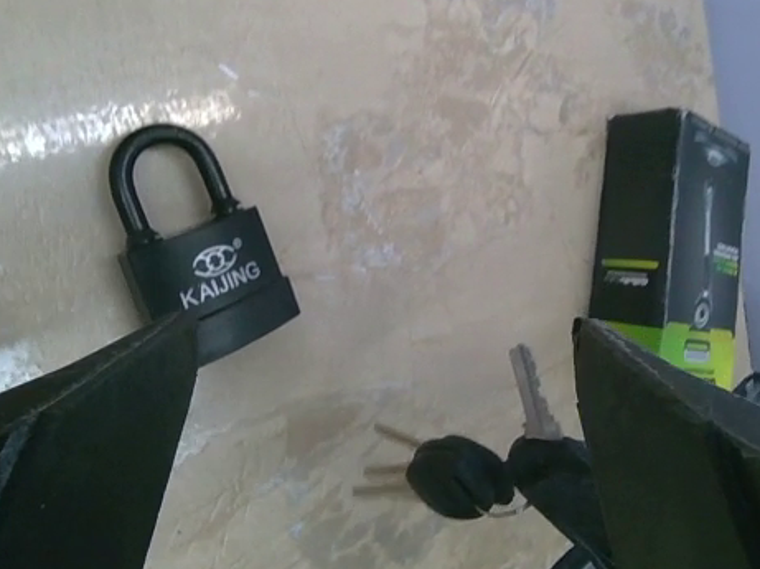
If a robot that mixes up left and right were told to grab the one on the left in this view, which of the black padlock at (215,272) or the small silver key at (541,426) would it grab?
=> The small silver key
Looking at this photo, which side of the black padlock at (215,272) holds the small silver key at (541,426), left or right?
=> Right
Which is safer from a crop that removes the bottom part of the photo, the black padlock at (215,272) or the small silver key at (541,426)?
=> The black padlock
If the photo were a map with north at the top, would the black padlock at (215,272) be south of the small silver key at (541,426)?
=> No
